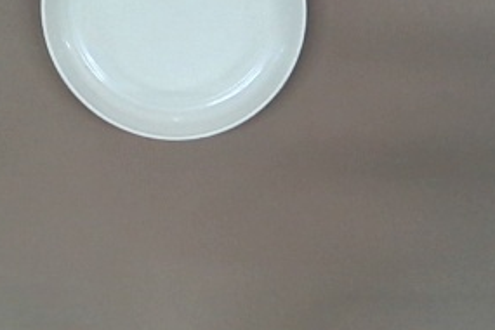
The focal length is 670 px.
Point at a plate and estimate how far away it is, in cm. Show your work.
Pixel: (172, 4)
Edges: (42, 9), (304, 9)
Size in pixels = 304 - 42 = 262 px
Actual size ≈ 19.6 cm
Distance from the camera = focal length · actual size / size in pixels = 670 · 19.6 / 262 = 50.1 cm
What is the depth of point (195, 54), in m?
0.533
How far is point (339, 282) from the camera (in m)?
0.611
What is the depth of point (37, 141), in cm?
56.5
